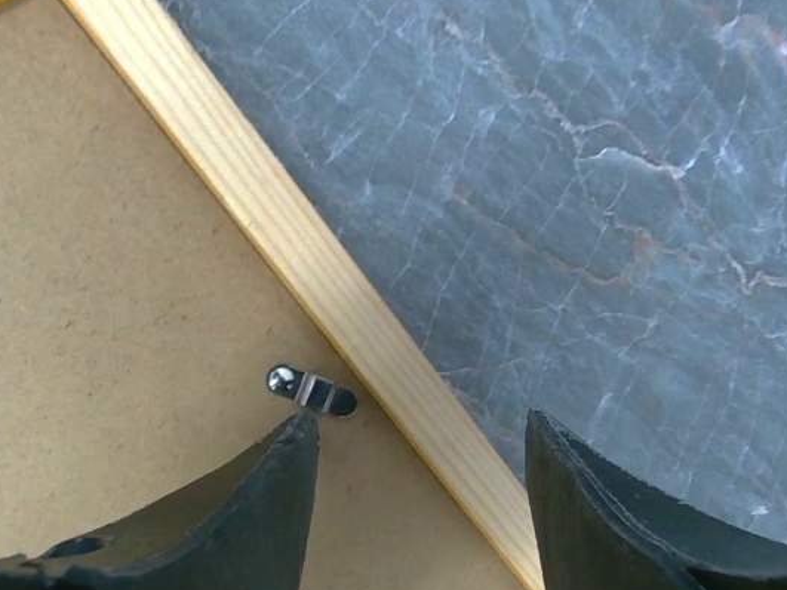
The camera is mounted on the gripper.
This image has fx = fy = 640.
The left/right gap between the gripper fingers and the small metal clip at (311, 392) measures 2.6 cm to the left.
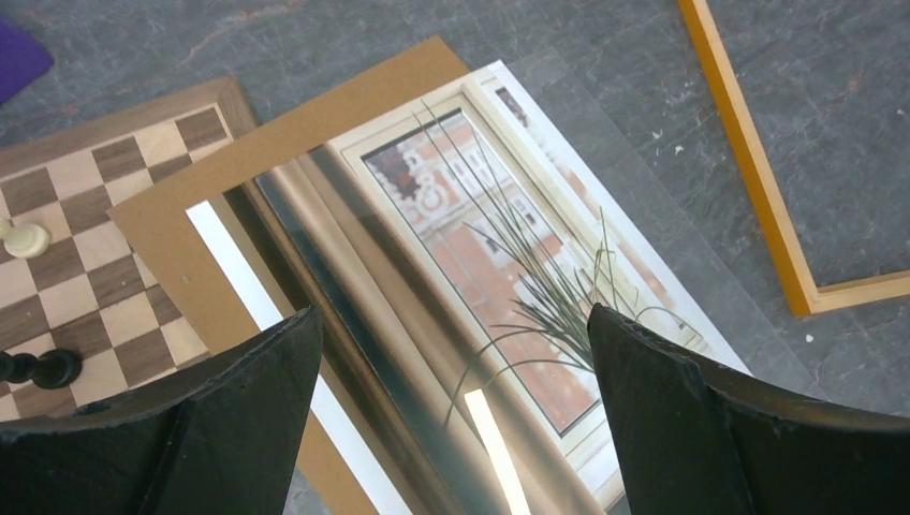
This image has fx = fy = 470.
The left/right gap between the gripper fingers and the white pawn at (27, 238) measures 29.7 cm to the left.
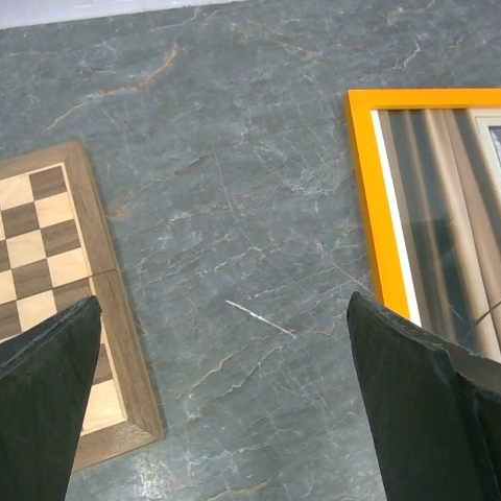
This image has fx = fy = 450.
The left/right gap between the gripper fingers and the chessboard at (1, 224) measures 20.2 cm to the left.
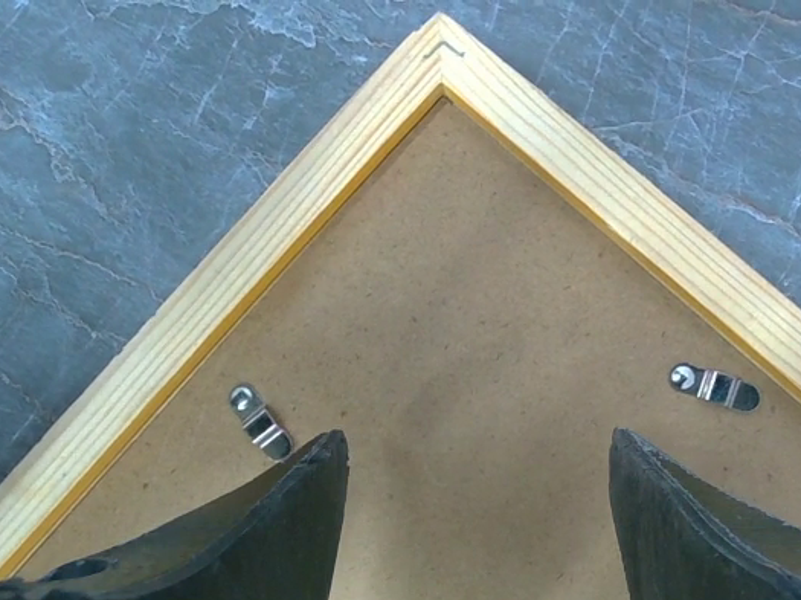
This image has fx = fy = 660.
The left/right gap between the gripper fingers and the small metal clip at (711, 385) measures 5.9 cm to the right.
